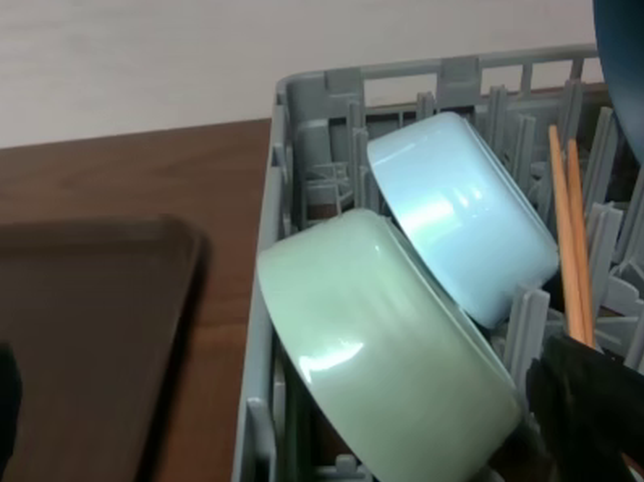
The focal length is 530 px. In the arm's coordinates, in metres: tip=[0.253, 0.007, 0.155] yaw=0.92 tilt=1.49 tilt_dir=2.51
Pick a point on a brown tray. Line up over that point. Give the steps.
Brown tray: pixel (65, 288)
Spot straight below the gripper: below the image
Offset right in the image ≈ -0.178 m
Offset up in the image ≈ 0.237 m
Image right, in the arm's axes = (cos(yaw), sin(yaw)) = (cos(0.92), sin(0.92)) = (0.606, 0.796)
Image up, in the arm's axes = (-sin(yaw), cos(yaw)) = (-0.796, 0.606)
Move = offset right · image right + offset up · image up = -0.178 · (0.606, 0.796) + 0.237 · (-0.796, 0.606) = (-0.297, 0.002) m
Target = tip + move = (0.253, 0.007) + (-0.297, 0.002) = (-0.044, 0.009) m
Length of the move = √((-0.297)² + 0.002²) = 0.297 m
Lined up before moving (within 0.02 m)? 0.297 ≥ 0.02, so no
